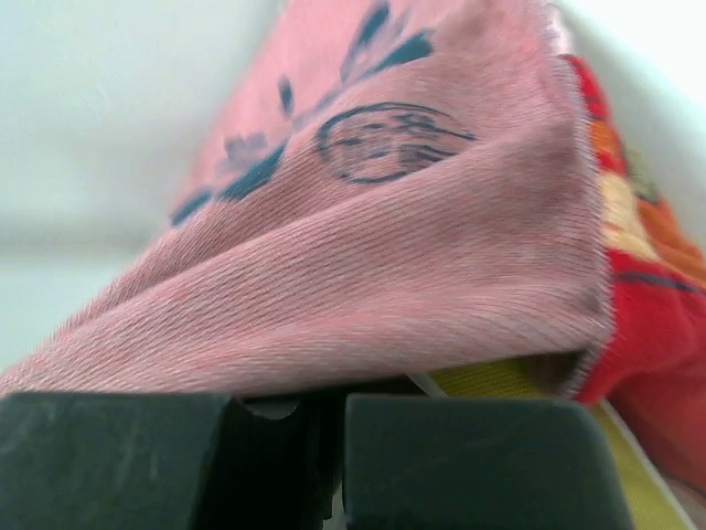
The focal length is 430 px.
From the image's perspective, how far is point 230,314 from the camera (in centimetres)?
8.5

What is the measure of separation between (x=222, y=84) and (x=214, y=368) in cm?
70.2

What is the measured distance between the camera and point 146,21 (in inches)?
23.90

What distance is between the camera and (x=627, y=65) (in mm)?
217

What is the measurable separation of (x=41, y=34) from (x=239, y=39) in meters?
0.258

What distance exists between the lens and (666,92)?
0.201 metres

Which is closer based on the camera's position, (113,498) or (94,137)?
(113,498)

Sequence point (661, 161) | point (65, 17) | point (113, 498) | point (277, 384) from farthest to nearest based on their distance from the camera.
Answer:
point (65, 17) > point (661, 161) > point (277, 384) > point (113, 498)

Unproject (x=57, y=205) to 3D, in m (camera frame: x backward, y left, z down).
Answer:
(-0.658, 0.468, -0.086)

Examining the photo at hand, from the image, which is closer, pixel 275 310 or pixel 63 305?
pixel 275 310

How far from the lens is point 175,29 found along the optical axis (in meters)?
0.625

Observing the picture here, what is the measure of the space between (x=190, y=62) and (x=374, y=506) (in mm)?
746

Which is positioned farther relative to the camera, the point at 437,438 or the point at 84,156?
the point at 84,156

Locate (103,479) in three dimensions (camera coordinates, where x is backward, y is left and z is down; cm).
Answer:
(-3.0, 1.8, 1.5)

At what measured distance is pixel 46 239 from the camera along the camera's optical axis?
0.671m

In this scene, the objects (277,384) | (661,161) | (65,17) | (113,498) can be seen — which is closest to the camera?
(113,498)

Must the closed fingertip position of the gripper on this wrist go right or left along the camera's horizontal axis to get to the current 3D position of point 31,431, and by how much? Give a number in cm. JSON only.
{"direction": "left", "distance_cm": 1.9}

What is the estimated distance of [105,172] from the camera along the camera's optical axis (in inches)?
26.19

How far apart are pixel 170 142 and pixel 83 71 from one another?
144 millimetres

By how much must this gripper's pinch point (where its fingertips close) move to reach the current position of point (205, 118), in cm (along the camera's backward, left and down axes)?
(-54.3, 24.7, -24.9)

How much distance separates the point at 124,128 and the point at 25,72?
12.8 centimetres

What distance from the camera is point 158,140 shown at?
26.62 inches

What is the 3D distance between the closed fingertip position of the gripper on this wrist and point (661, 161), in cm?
16.0

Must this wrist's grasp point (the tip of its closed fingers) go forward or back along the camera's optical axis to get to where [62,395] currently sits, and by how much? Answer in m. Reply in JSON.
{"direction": "back", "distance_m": 0.115}

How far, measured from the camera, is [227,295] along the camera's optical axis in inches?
3.42

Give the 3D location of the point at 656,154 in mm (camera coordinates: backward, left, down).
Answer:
(-195, -134, -49)

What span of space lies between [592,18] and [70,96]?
2.175 ft
